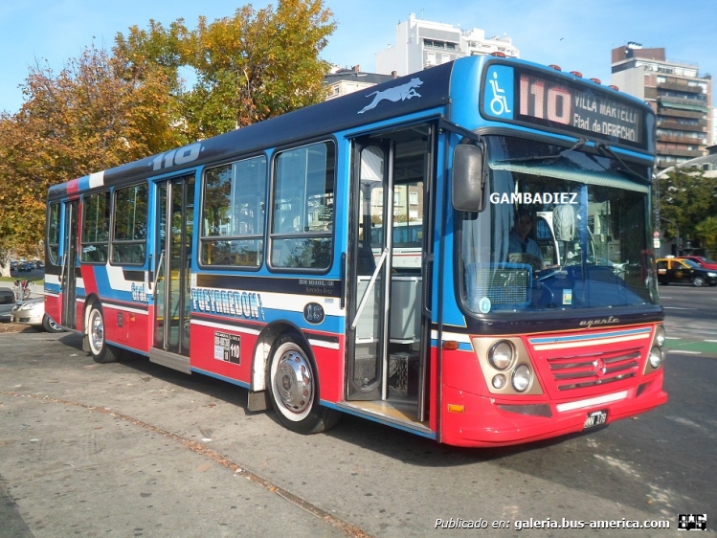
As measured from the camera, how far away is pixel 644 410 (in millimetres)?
5783

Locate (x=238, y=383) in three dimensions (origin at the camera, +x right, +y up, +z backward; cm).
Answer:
(-127, -121, -737)

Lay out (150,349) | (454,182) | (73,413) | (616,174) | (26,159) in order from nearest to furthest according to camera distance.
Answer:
1. (454,182)
2. (616,174)
3. (73,413)
4. (150,349)
5. (26,159)

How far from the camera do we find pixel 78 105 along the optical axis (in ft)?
57.2

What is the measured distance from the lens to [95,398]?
27.4ft

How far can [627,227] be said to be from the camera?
5.87m

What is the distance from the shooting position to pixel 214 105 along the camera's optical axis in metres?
19.3

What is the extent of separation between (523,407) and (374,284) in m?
1.73

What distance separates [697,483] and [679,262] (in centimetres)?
3433

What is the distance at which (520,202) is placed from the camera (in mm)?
5085

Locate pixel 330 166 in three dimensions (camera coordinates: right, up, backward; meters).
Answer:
(-0.25, 0.92, -6.22)

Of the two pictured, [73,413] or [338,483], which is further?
[73,413]

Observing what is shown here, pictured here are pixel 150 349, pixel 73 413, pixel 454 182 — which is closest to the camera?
pixel 454 182

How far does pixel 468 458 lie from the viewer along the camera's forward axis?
19.1 feet

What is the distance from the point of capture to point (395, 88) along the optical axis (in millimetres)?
5640

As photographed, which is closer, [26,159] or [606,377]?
[606,377]

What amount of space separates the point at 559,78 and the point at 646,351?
237 centimetres

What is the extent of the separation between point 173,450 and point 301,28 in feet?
54.9

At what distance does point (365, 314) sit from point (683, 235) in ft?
182

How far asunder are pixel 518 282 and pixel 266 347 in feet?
9.81

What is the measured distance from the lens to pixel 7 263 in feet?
189

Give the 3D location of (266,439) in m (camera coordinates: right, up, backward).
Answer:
(-0.85, -1.59, -6.45)

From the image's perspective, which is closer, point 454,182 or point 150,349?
point 454,182
